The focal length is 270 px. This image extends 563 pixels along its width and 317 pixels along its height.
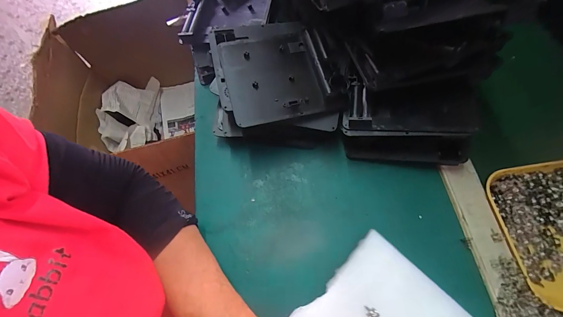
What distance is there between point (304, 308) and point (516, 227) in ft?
0.818

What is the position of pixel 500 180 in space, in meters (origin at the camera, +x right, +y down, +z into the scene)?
(0.255, 0.026, 0.316)

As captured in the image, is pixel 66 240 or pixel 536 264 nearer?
pixel 66 240

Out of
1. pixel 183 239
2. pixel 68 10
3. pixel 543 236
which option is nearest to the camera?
pixel 183 239

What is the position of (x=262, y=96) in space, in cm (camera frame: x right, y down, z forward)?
(-2.2, -6.9, 30.5)

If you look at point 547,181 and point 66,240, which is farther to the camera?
point 547,181

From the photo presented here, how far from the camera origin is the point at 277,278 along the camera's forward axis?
29.4 cm

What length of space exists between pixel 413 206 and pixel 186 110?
865 millimetres

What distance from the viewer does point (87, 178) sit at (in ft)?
0.802

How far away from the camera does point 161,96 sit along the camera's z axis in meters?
1.027

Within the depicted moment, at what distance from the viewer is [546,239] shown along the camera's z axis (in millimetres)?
293

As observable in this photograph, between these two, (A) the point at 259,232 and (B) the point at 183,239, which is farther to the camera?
(A) the point at 259,232

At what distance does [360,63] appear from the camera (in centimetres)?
30.9

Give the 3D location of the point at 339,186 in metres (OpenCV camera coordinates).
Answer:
(0.071, 0.034, 0.332)

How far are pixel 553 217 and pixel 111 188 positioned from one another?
0.463 meters

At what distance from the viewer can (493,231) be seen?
29.5 centimetres

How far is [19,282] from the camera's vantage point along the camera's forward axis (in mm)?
162

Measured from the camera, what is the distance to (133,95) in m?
0.922

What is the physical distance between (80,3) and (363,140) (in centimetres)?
195.1

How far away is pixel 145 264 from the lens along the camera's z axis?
23.8cm

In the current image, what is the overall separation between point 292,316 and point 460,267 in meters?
0.185

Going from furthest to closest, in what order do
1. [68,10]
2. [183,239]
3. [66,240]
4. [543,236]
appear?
[68,10]
[543,236]
[183,239]
[66,240]

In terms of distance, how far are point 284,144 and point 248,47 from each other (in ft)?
0.411
